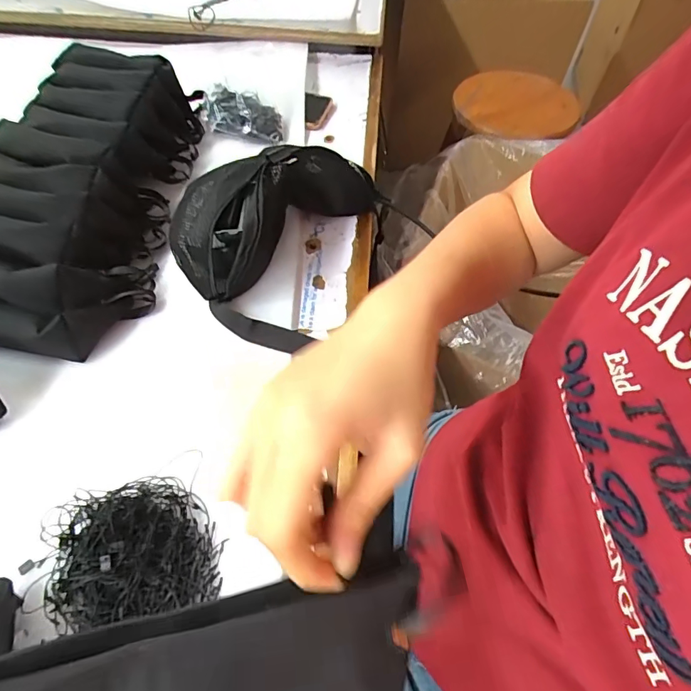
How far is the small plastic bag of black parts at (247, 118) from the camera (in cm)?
63.9
